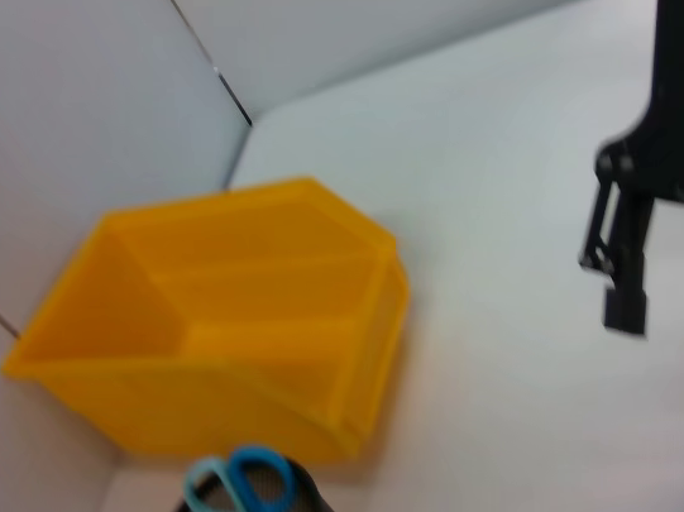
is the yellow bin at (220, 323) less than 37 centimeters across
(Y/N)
Y
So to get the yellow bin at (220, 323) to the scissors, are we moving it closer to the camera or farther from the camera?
closer
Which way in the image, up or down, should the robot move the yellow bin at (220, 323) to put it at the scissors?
down
